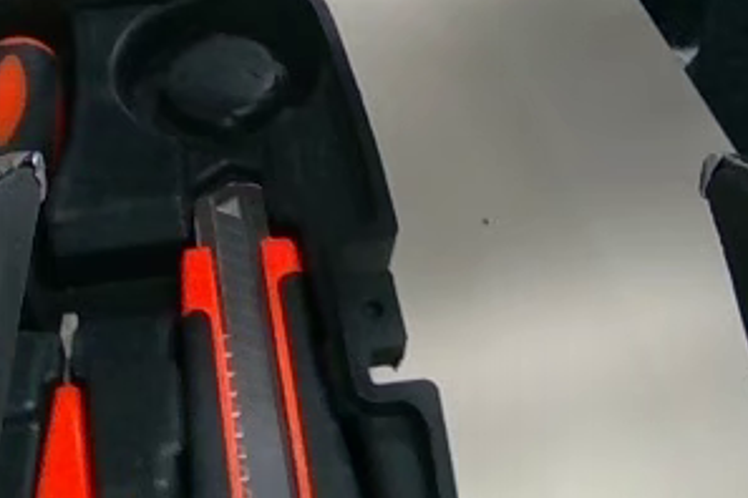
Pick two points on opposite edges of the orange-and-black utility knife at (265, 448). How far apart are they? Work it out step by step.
True size ≈ 3.1 cm
Endpoints: (192, 450), (346, 446)
Size in the image = √((346 - 192)² + (450 - 446)²) = 154 px
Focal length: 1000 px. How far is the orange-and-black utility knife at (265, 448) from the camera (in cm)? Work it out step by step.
Depth = focal length × true size / size in the image = 1000 × 3.1 / 154 = 20.1 cm
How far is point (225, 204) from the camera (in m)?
0.240
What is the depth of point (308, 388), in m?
0.210
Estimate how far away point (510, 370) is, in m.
0.222
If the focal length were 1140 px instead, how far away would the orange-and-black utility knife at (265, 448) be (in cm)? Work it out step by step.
Depth = focal length × true size / size in the image = 1140 × 3.1 / 154 = 22.9 cm
